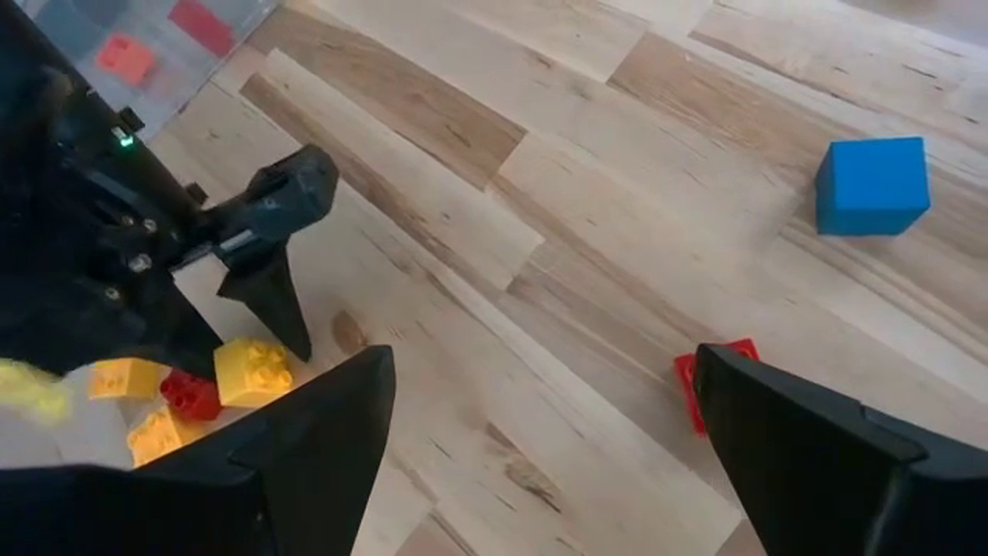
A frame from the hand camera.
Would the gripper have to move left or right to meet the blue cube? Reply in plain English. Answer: To center on the blue cube, the arm must translate right.
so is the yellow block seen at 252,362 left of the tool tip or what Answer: Yes.
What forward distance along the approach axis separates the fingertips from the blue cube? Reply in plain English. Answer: The along-axis distance from the fingertips to the blue cube works out to 9.2 centimetres.
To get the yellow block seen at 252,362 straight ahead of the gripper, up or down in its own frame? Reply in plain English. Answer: To aim directly at the yellow block seen at 252,362, the end effector must shift, in its own frame, down.
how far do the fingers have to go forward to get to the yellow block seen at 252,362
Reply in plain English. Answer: In the gripper's forward direction, the gap from the tips to the yellow block seen at 252,362 measures 14.0 centimetres.
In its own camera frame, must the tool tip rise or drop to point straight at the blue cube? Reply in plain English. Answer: In my own camera frame, to point at the blue cube I have to go up.
